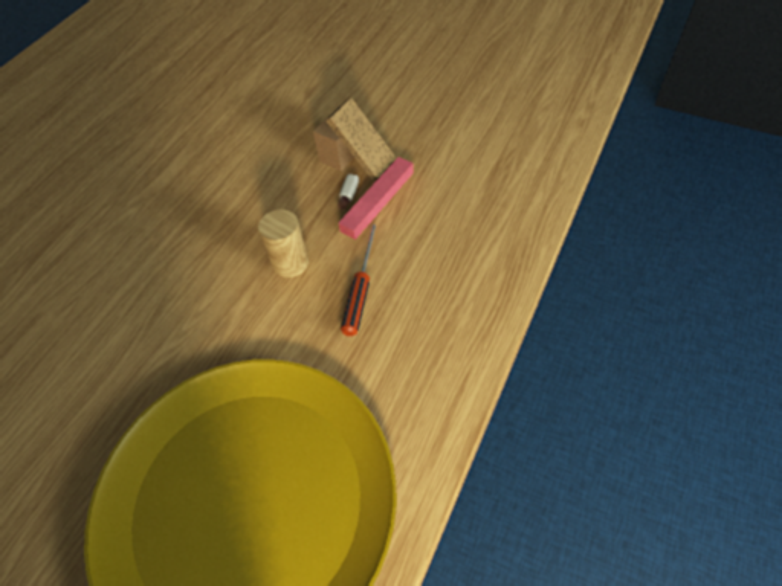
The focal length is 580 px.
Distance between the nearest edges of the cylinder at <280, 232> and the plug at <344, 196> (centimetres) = 7.3
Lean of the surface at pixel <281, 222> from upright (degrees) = 90
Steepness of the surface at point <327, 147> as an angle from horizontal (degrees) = 89
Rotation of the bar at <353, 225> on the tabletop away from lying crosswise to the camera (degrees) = 56
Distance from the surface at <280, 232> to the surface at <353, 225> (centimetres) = 10.0
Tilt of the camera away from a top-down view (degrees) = 34
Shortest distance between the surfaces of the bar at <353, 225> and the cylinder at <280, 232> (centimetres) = 4.9
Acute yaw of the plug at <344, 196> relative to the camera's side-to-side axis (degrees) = 77
